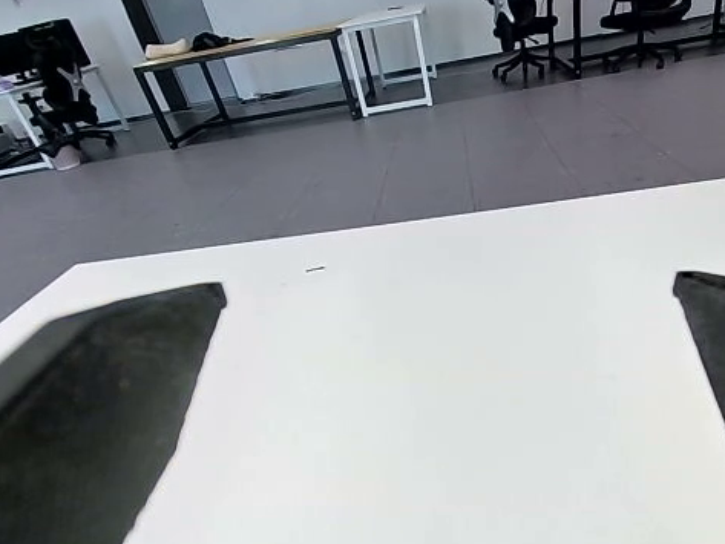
What depth does the camera see pixel (535, 258) at?
38.0 cm.
What depth does the camera see pixel (307, 359) at?
35.1 cm.
What depth does the camera see pixel (411, 337) at?
33.9 cm.
What depth does the camera see pixel (322, 478) at?
26.0 cm.
